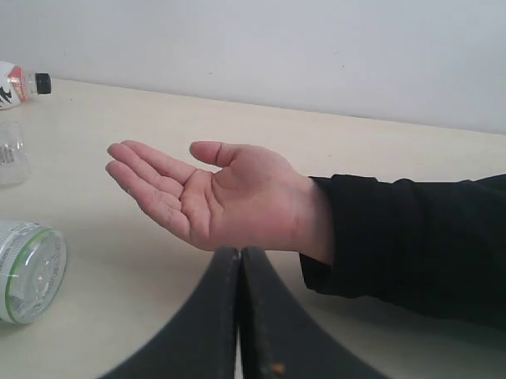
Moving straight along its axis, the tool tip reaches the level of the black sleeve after 12 cm.
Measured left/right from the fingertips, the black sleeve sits 11 cm right.
